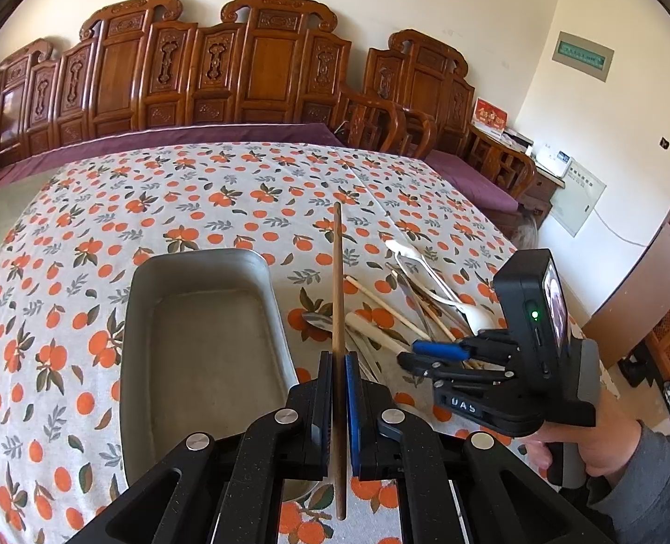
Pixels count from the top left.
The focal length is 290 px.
In this picture, how far from the camera is the grey metal tray at 200,261?
Answer: Estimated at 9.6 inches.
Is the orange-print cloth at 228,196 further back in the scene than point 206,329? Write 1 for yes and 0 for no.
Answer: 1
Point 516,391 — depth?
Answer: It's roughly 6.0 inches from the lens.
Based on this photo, what's the distance between the orange-print cloth at 228,196 and the grey metal tray at 200,261?
Answer: They're about 8.1 inches apart.
Camera distance of point 417,231?
Answer: Somewhere near 18.2 inches.
Which is closer to the camera if you compare point 125,199 and point 565,306?
Answer: Looks like point 565,306.
Say which is more distant from the camera: point 518,261 or point 310,469.
Answer: Probably point 518,261.
